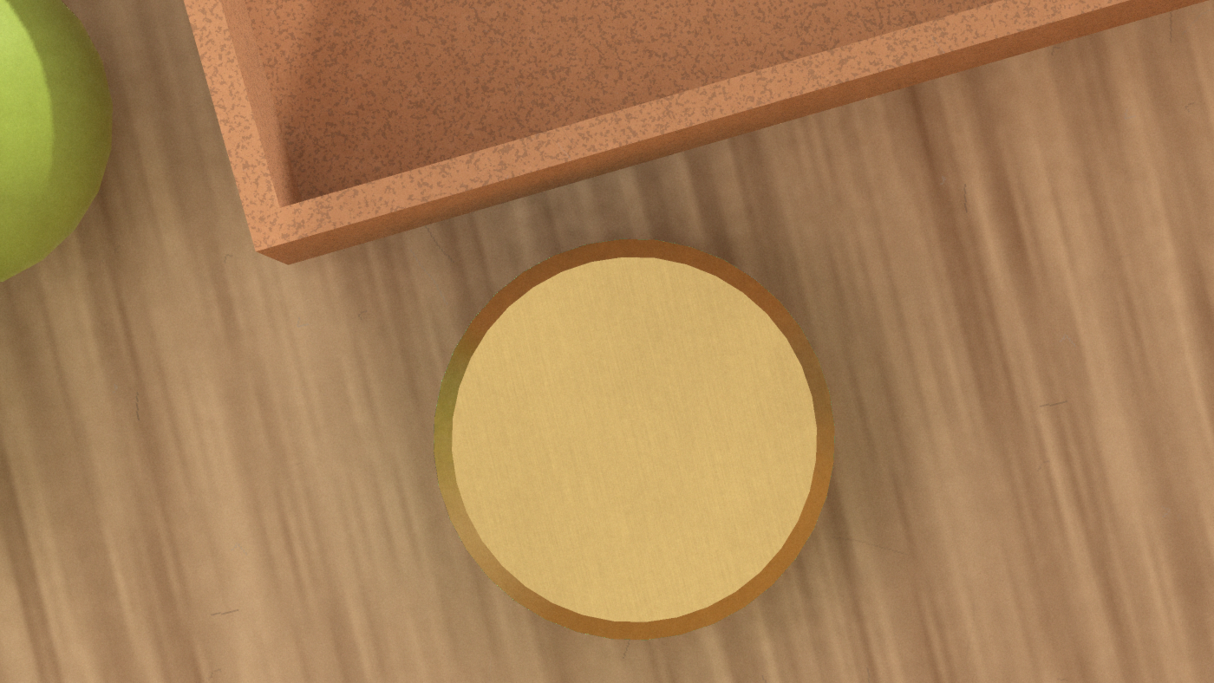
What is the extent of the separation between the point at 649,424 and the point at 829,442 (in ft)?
0.126

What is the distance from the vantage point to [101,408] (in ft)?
2.637

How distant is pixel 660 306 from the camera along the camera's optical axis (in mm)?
769

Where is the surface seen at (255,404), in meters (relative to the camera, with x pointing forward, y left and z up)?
(0.804, 0.077, -0.014)

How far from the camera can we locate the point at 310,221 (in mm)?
729

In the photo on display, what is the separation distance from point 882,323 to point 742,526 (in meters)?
0.064

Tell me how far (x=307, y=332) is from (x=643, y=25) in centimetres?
10.0

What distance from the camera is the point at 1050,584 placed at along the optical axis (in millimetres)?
803

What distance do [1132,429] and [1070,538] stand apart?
2.8cm

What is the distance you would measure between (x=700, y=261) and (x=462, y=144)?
6.5 centimetres

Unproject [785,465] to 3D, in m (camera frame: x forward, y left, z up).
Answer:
(0.769, -0.038, -0.026)

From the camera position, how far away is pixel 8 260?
0.759 m

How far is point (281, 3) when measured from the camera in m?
0.802

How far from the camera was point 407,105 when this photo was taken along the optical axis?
80.2 cm

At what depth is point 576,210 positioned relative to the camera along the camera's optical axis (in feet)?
2.639

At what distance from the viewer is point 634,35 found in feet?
2.631

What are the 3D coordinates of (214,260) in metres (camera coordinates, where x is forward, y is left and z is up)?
(0.804, 0.086, 0.018)

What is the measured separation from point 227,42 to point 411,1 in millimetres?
81
